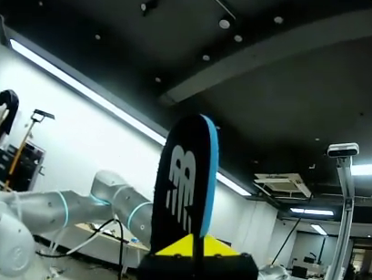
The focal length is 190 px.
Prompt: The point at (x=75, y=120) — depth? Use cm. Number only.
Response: 282.5

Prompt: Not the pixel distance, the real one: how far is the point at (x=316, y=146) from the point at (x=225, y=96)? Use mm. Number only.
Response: 2006

